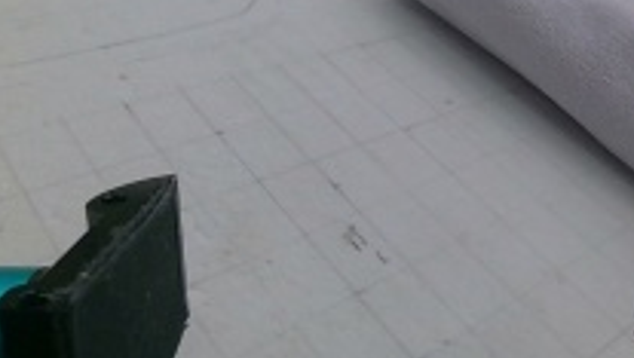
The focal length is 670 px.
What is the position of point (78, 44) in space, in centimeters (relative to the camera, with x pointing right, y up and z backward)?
(-8.2, 4.6, -23.2)

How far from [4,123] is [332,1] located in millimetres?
146

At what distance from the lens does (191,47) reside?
243 mm

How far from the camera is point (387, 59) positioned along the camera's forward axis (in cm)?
26.2

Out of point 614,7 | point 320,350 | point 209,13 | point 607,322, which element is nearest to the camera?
point 320,350

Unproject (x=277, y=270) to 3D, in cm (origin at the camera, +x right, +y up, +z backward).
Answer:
(-1.0, -2.4, -17.5)

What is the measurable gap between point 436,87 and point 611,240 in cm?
8.6

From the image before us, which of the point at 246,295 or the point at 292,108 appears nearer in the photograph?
the point at 246,295

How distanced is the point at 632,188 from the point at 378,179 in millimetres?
95

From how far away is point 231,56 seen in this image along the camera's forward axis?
0.244 metres

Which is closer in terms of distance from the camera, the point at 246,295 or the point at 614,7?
the point at 246,295

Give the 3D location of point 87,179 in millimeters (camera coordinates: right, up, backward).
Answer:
(-63, 0, -188)

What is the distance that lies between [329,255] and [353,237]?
1.1 cm

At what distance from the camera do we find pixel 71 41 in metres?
0.233

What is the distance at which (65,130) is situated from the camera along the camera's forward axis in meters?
0.200

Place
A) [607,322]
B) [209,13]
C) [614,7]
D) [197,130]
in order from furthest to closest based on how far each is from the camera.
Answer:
[209,13] → [614,7] → [197,130] → [607,322]

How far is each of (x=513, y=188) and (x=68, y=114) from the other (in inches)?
5.61

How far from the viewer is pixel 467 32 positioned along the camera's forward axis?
27.1cm

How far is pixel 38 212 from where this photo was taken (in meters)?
0.176

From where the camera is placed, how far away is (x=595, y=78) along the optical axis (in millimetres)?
230

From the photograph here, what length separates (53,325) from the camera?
67mm

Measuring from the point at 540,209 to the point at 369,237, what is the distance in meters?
0.062

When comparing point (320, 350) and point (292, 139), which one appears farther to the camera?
point (292, 139)
